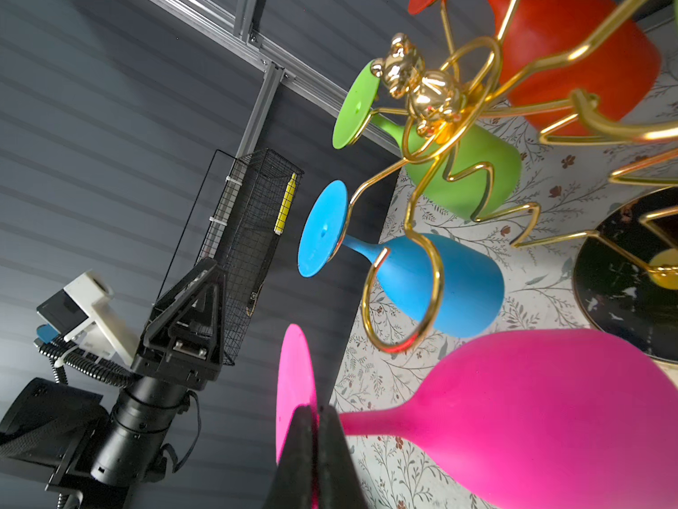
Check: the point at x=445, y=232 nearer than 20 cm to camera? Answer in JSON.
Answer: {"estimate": false}
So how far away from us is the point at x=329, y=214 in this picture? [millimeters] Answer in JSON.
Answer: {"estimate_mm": 239}
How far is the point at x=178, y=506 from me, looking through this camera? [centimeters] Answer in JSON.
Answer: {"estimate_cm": 62.5}
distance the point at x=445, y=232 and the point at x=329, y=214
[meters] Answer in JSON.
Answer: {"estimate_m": 0.385}
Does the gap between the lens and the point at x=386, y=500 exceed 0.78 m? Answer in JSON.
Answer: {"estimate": false}
